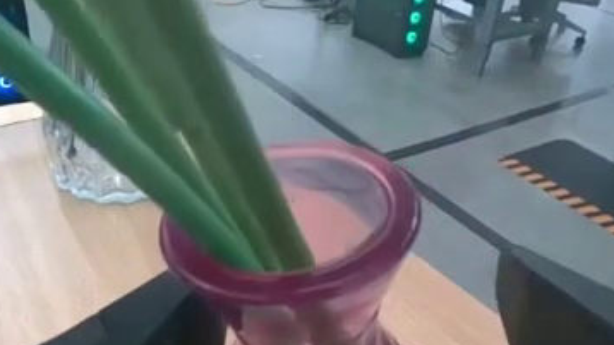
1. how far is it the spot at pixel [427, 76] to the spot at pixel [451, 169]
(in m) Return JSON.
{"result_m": 1.01}
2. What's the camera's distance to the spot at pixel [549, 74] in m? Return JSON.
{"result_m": 3.32}
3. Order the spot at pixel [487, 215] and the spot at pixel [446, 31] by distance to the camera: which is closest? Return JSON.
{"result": "spot at pixel [487, 215]"}
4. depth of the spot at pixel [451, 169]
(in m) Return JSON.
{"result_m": 2.30}
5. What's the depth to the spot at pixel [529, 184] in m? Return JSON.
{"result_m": 2.23}
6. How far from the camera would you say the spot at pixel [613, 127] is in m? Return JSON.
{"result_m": 2.75}
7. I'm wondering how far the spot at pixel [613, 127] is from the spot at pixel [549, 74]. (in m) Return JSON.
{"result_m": 0.68}
